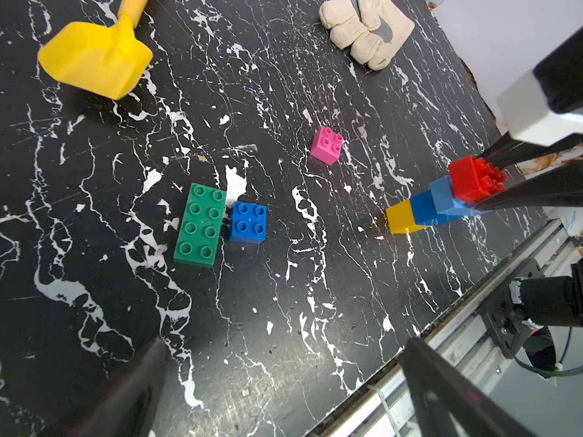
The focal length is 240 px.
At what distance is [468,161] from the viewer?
20.6cm

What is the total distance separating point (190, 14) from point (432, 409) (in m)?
0.391

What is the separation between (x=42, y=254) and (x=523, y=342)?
559mm

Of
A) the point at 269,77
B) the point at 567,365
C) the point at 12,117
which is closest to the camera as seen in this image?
the point at 12,117

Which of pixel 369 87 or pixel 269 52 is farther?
pixel 369 87

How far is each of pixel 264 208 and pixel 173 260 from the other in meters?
0.089

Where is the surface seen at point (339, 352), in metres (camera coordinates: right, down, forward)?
(0.047, 0.124, 0.245)

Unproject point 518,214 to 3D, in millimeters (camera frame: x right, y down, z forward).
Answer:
(444, -7, 484)

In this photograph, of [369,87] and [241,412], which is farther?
[369,87]

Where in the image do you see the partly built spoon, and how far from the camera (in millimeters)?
(426, 209), 265 millimeters

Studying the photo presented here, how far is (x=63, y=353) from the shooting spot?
6.35 inches

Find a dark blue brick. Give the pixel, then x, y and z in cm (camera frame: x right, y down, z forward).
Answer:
(247, 222), at (-4.0, 0.3, 22.1)

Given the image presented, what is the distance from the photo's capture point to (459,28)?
61.4cm

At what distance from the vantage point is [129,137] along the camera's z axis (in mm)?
217

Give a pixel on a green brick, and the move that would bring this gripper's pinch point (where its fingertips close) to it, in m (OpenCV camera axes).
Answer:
[200,225], offset (-0.074, -0.044, 0.106)

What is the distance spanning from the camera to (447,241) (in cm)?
36.7

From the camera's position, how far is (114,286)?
18.3cm

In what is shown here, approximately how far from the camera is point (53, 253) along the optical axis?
0.568 ft

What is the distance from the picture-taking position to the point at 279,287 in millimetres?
237

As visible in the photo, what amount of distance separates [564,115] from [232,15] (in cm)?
35.0

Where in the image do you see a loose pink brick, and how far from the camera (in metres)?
(327, 146), 0.287 metres
